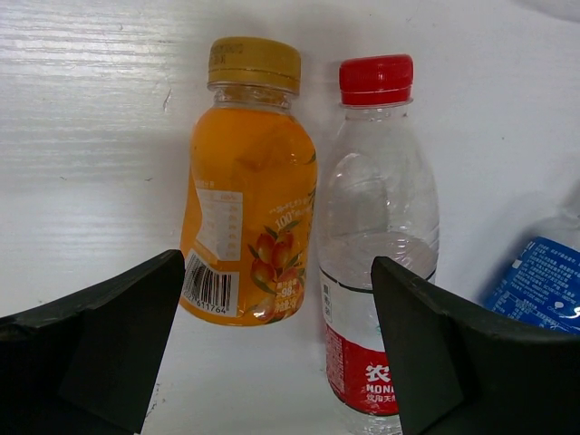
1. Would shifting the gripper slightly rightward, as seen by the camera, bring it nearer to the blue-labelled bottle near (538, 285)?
Yes.
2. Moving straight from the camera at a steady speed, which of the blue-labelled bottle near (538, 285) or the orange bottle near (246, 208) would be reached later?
The blue-labelled bottle.
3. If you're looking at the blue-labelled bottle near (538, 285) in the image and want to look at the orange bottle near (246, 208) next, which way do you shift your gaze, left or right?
Left.
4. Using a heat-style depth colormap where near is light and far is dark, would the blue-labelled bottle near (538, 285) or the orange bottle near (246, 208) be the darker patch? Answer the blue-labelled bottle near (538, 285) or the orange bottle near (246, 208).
The blue-labelled bottle.
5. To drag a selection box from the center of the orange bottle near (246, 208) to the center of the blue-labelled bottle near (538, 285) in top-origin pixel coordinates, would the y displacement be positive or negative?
Positive.
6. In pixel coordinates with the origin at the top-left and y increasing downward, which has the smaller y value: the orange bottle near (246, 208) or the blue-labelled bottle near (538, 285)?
The orange bottle.
